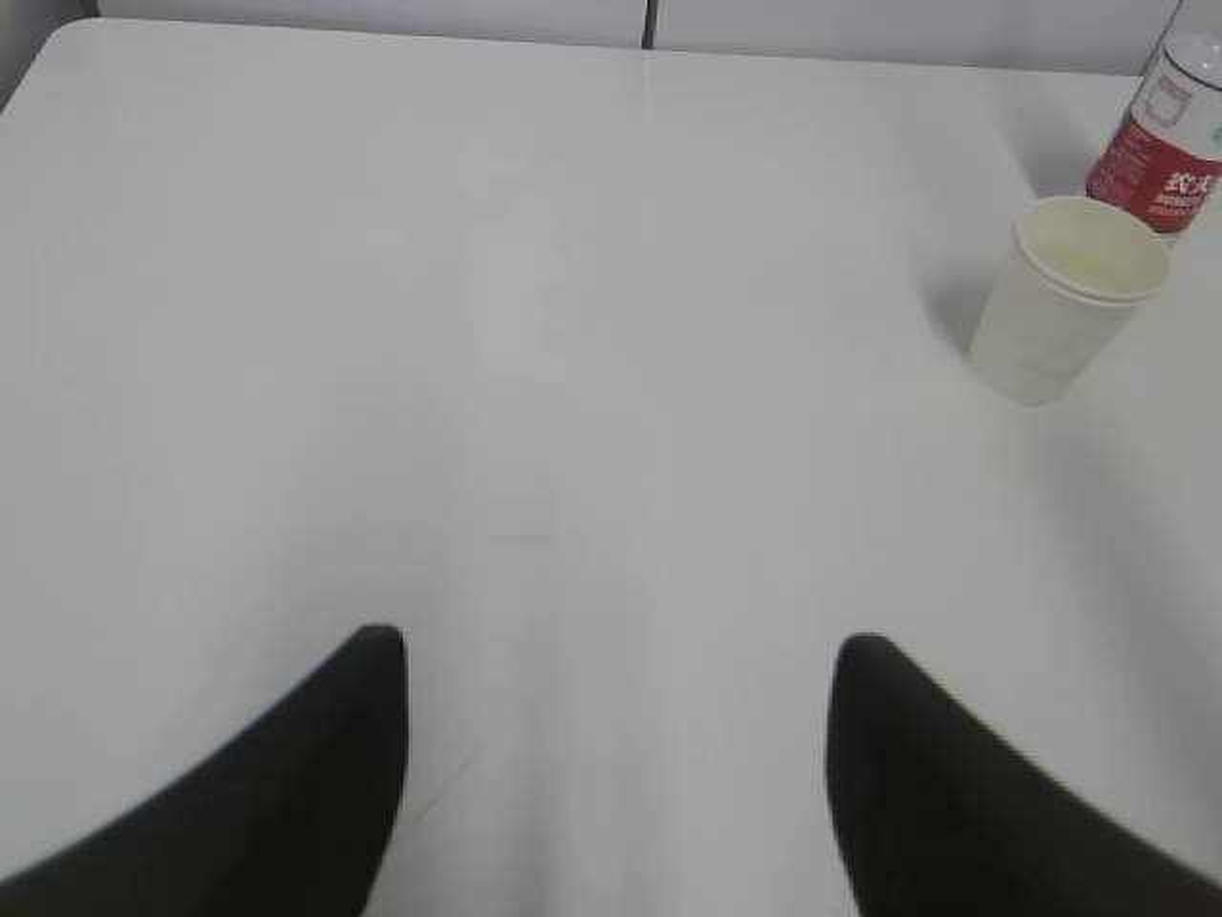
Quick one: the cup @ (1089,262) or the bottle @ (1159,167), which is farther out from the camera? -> bottle
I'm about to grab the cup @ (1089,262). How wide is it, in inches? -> 2.2
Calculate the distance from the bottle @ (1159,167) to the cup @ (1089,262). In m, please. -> 0.115
